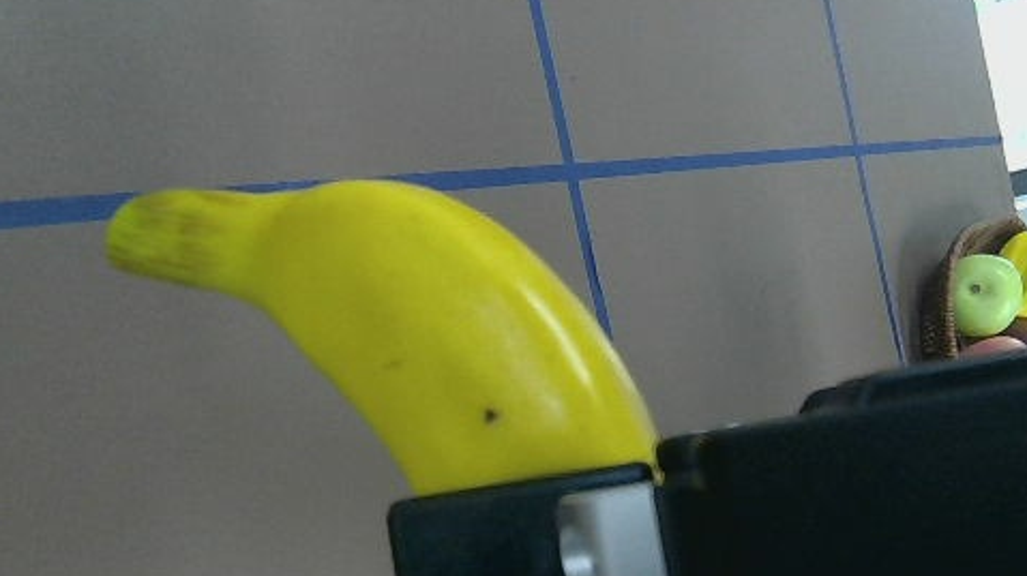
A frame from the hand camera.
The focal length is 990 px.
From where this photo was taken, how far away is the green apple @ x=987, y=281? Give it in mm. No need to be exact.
Around 906 mm.
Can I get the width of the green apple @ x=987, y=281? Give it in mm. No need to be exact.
64 mm, roughly.
